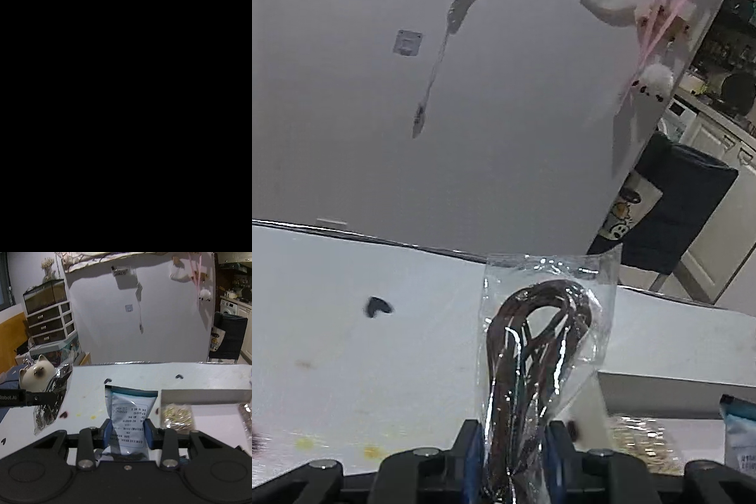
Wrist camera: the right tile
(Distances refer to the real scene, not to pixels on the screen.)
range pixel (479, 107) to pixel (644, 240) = 0.7 meters
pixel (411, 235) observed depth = 1.3 meters
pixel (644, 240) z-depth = 1.5 meters
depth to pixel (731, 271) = 2.2 meters
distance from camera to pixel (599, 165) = 1.3 meters
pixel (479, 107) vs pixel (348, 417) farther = pixel (479, 107)
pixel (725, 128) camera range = 2.4 meters
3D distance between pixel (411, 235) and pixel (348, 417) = 0.9 meters
